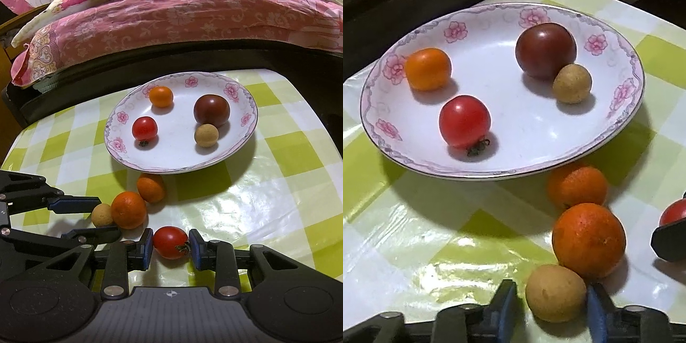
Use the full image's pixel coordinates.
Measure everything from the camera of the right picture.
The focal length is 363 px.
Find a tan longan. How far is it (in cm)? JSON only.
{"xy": [555, 292], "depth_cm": 14.8}
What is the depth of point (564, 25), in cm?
25.7
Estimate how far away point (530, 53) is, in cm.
22.0
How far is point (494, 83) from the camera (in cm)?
24.5
